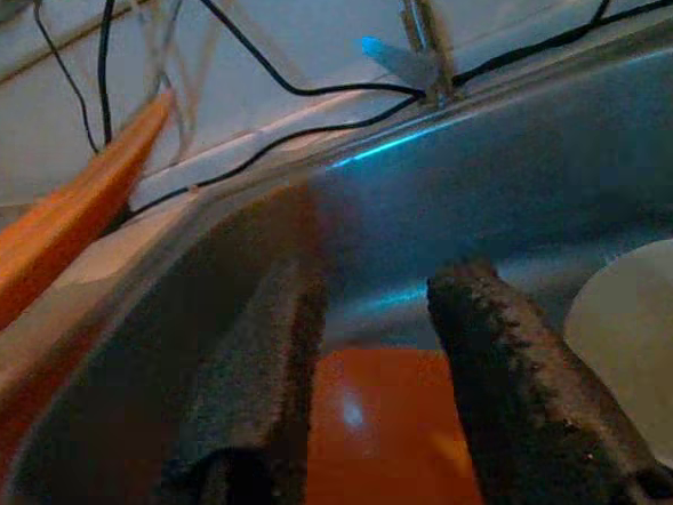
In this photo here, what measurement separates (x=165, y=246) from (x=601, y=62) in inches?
15.10

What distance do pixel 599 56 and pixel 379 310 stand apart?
280mm

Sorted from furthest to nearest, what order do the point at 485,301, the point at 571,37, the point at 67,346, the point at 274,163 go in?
the point at 274,163, the point at 571,37, the point at 67,346, the point at 485,301

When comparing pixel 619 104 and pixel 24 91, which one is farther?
pixel 24 91

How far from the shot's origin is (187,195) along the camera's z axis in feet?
1.719

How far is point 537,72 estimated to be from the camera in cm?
37.3

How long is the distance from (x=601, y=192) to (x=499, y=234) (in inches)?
3.47

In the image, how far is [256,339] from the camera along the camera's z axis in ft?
0.224

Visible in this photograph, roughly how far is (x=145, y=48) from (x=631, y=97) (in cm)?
45.3

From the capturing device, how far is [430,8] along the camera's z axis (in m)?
0.382

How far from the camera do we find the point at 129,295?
33.0cm

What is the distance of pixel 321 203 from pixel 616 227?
0.843ft

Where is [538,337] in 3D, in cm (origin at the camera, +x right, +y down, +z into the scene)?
(3.0, 1.3, 6.8)

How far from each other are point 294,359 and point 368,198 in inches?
14.20

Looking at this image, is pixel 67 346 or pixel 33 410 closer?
pixel 33 410

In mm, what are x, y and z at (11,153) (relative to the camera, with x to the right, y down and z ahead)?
(-399, -121, 562)

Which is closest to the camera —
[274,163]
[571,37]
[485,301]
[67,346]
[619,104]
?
[485,301]

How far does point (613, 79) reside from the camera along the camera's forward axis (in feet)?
1.103

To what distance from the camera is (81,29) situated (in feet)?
1.508

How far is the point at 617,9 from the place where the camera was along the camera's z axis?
0.392m

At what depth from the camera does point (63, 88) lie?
19.81 inches

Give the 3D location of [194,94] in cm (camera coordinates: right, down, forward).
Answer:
(-15.5, -17.3, 49.9)

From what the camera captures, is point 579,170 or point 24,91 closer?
point 579,170
